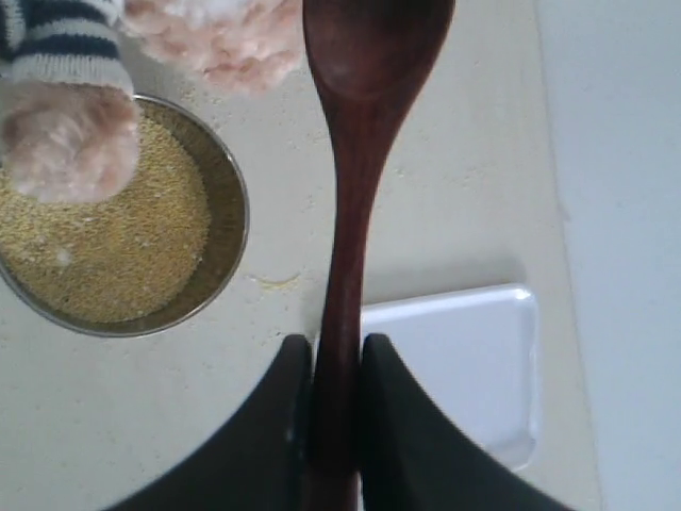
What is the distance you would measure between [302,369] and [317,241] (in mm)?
330

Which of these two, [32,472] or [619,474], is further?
[619,474]

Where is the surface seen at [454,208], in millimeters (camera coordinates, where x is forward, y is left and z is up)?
(496, -111, 26)

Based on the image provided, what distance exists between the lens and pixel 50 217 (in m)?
0.286

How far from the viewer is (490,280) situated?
524 millimetres

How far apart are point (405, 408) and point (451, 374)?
1.446 feet

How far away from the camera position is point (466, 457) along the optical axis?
0.073 meters

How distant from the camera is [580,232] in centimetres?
57.8

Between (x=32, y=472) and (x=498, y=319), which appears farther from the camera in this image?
(x=498, y=319)

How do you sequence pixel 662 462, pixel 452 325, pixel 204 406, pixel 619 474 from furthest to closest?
pixel 619 474 → pixel 662 462 → pixel 452 325 → pixel 204 406

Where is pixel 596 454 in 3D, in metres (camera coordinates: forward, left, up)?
(0.622, -0.303, -0.257)

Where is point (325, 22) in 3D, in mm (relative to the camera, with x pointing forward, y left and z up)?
(118, 3, 48)

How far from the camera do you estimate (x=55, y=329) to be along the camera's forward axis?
338 millimetres

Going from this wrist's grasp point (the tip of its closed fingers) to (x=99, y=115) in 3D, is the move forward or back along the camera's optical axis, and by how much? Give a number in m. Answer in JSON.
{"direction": "forward", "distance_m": 0.093}

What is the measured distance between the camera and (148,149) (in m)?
0.323

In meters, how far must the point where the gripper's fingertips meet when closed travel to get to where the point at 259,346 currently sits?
0.298

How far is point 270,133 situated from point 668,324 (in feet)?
1.388

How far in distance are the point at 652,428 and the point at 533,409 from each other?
5.19 inches

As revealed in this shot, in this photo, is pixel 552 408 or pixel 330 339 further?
pixel 552 408

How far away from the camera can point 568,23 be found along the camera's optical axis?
1.697ft

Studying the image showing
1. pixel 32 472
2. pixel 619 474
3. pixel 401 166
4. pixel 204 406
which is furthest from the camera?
pixel 619 474

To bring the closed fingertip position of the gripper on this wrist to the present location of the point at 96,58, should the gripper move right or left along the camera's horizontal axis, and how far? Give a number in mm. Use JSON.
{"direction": "left", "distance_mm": 97}

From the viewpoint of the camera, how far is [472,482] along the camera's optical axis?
0.218 ft

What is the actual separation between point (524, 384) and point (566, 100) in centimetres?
29.8

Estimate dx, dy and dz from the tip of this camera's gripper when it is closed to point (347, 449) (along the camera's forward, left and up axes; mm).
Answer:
(-22, -2, -8)

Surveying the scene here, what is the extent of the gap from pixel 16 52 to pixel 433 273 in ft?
1.210

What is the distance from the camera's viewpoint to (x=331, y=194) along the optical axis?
43.0 cm
